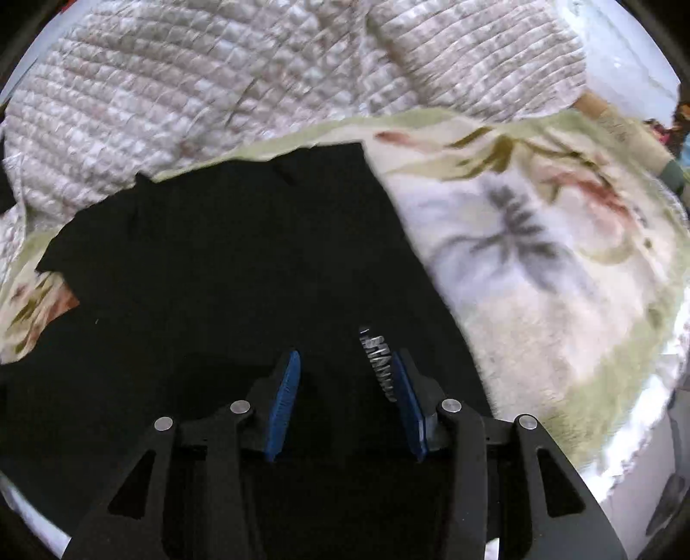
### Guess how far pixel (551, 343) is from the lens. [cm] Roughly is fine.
12 cm or so.

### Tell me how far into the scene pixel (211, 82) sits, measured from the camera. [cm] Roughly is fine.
Its depth is about 27 cm.

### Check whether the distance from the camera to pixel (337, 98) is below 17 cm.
No.

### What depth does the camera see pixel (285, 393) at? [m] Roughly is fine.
It's roughly 0.09 m from the lens.

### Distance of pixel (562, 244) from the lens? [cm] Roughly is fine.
Estimated at 16 cm.

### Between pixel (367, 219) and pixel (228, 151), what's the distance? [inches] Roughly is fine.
Just about 12 in.

